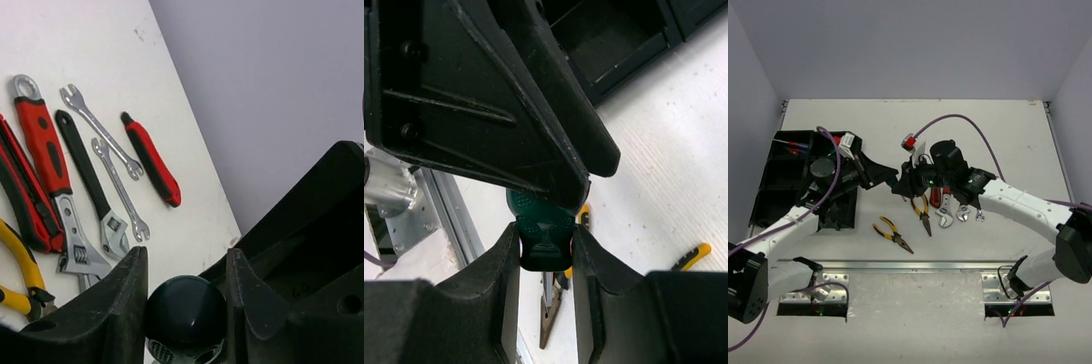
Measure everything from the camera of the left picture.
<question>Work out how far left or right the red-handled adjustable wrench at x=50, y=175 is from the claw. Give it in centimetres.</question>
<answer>14.8 left</answer>
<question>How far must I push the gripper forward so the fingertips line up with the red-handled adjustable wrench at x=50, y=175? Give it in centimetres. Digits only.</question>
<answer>18.4</answer>
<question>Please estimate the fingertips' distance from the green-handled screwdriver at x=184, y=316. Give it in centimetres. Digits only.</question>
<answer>2.7</answer>
